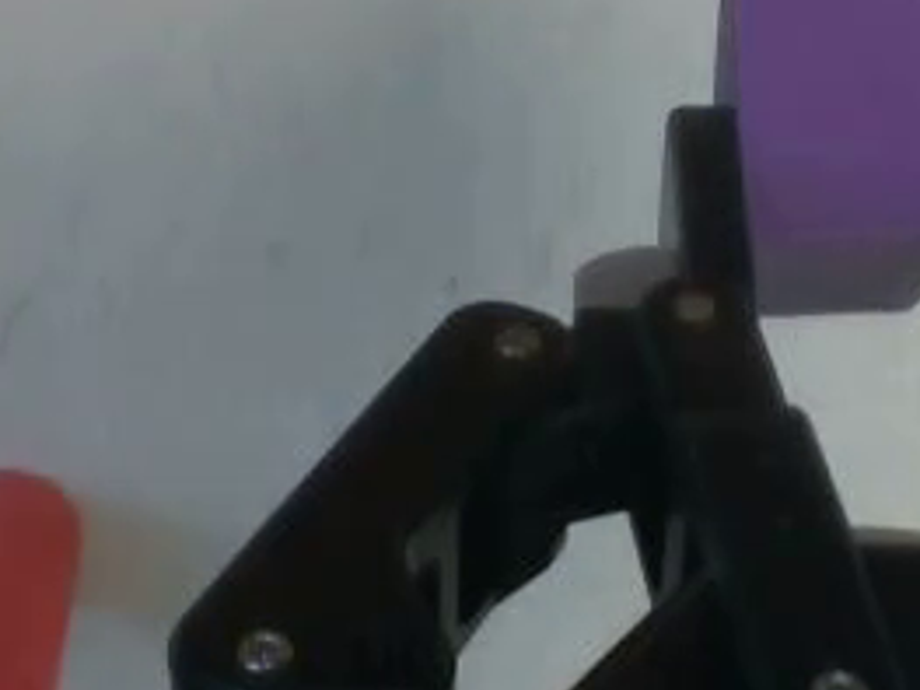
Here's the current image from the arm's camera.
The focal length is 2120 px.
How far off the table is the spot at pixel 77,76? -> 0.000 meters
